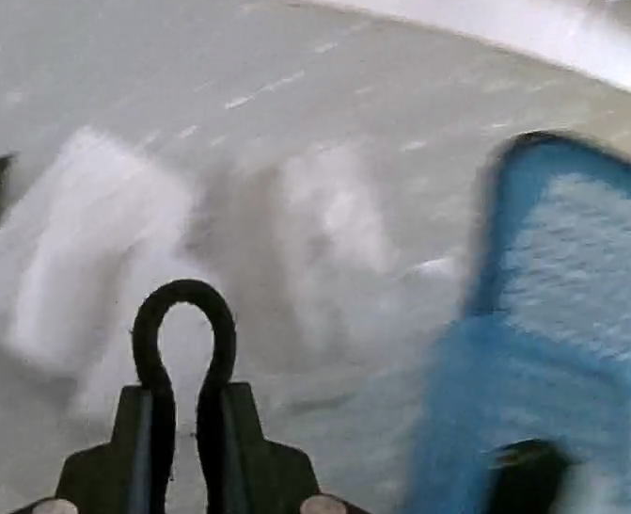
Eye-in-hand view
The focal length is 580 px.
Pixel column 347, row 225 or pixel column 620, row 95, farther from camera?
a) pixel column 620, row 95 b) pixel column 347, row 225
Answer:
a) pixel column 620, row 95
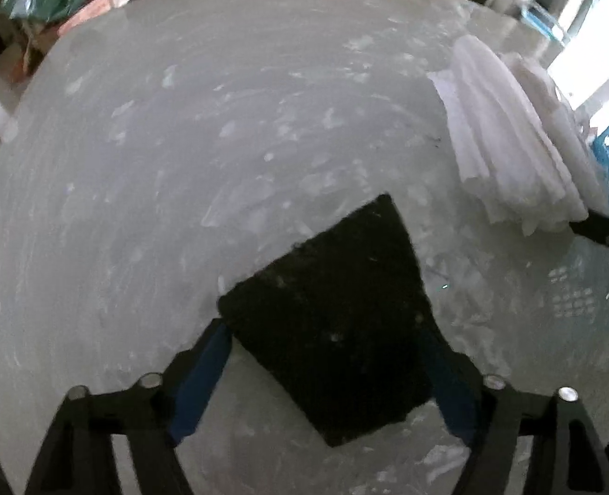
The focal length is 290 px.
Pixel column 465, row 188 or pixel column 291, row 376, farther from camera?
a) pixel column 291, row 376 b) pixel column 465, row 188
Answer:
b) pixel column 465, row 188
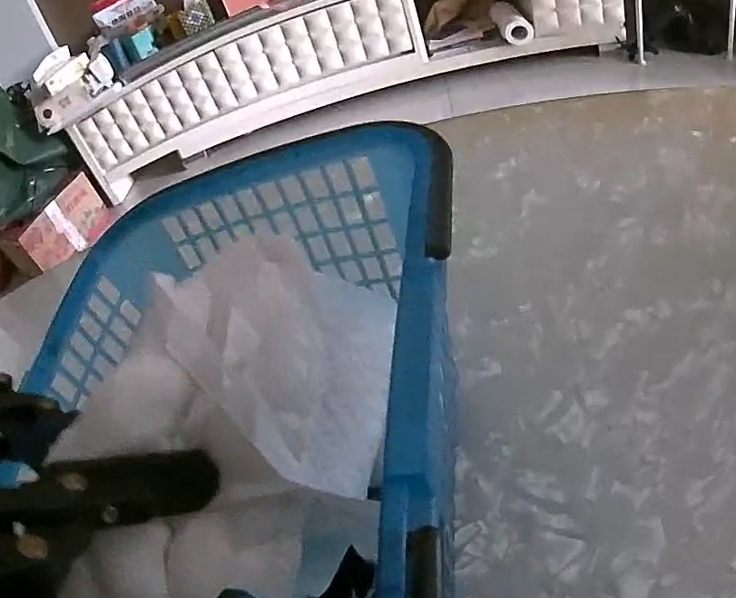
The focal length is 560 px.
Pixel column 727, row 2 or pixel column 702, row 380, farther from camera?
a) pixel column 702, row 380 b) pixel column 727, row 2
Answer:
b) pixel column 727, row 2
